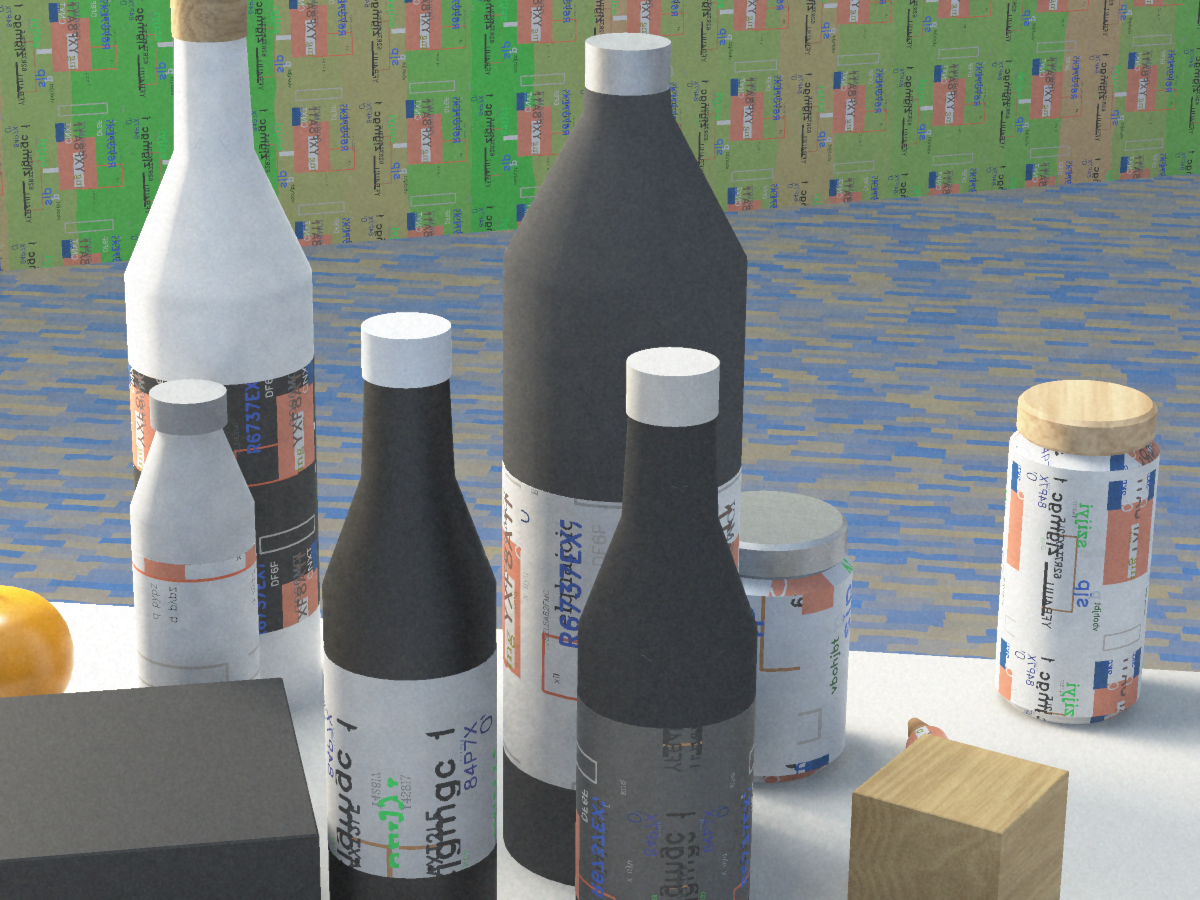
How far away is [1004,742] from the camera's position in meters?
1.19

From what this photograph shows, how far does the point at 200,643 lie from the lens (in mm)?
1130

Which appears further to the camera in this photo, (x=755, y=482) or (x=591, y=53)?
(x=755, y=482)

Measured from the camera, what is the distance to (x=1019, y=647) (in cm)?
120.3

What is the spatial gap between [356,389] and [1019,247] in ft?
3.80

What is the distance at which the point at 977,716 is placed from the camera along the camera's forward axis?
1215 millimetres

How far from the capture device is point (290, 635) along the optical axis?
119.8 cm

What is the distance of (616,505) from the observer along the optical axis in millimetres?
1015

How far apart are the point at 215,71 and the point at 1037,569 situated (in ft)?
1.28

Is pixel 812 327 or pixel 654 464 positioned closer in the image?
pixel 654 464

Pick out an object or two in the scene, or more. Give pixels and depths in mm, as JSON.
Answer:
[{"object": "bottle", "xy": [410, 645], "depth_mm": 962}]

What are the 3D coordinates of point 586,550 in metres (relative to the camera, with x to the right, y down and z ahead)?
(-0.005, 0.036, 1.023)

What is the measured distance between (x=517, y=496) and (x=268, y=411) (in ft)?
0.53

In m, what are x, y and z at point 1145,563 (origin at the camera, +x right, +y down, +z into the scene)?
(0.227, 0.047, 1.192)

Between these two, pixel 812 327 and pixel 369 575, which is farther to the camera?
pixel 812 327

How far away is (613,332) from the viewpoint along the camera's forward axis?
99.4 cm

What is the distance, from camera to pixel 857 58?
4.42 meters

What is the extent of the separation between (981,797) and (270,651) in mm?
328
